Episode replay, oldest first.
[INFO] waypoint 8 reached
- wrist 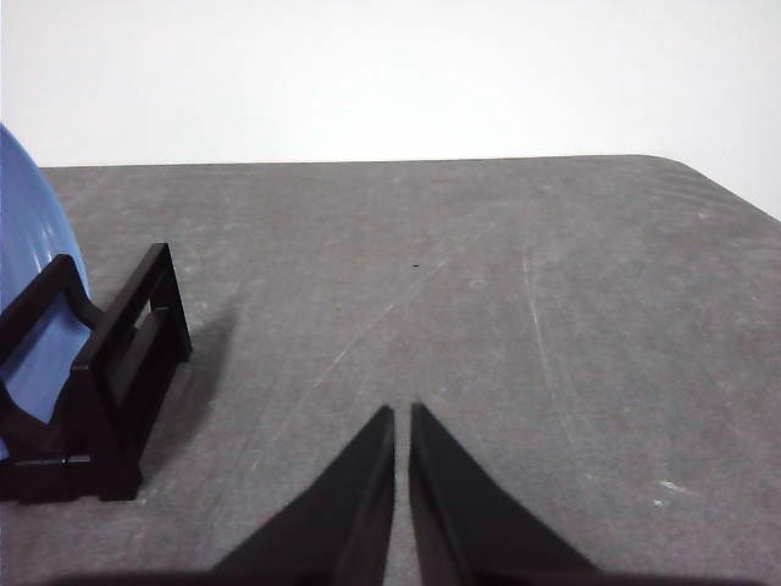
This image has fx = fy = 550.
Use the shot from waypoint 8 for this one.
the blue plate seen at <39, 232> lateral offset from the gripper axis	left 20.8 cm
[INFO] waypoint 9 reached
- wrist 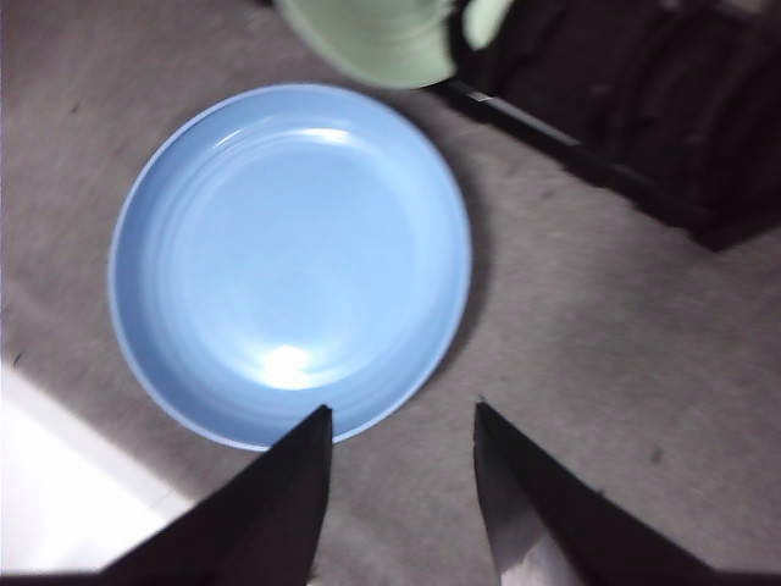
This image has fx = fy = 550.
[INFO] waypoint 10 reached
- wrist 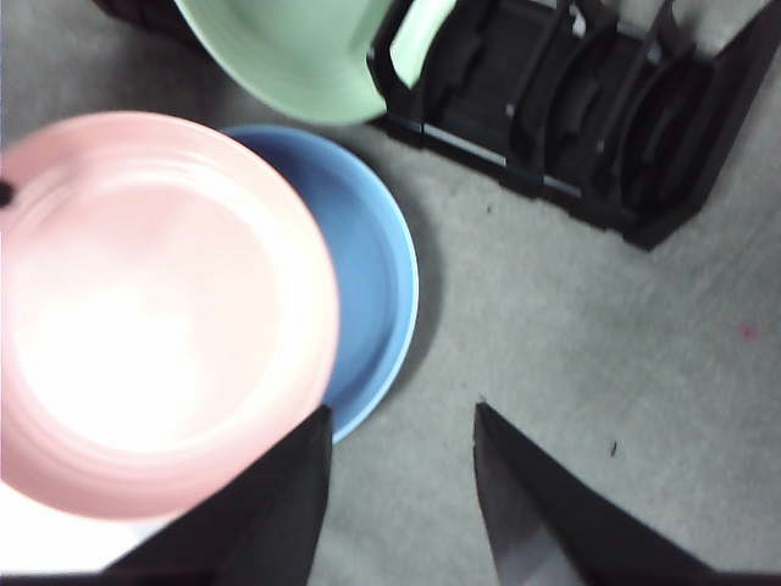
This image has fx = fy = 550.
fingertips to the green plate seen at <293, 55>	24.4 cm
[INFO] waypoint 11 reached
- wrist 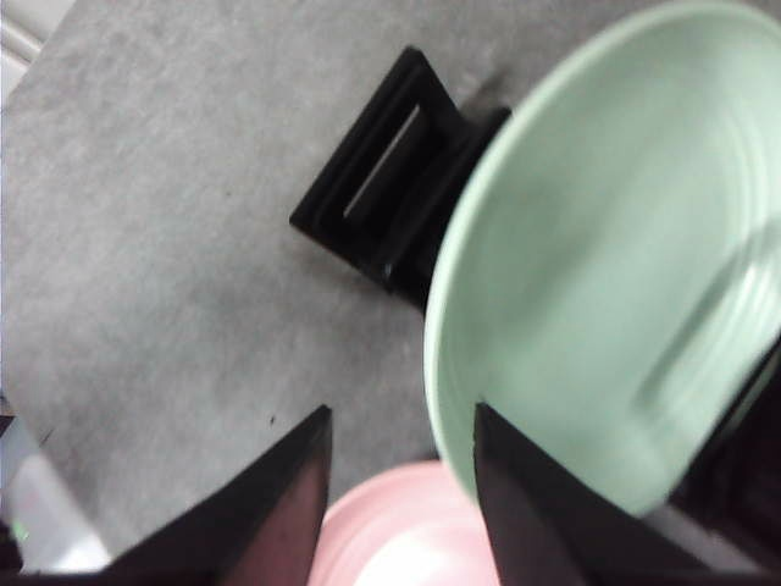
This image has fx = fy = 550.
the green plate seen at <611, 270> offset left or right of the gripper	right 8.3 cm
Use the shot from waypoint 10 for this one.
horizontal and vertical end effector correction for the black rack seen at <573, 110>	right 10.3 cm; up 5.4 cm
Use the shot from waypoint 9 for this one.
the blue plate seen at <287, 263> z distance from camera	32.4 cm
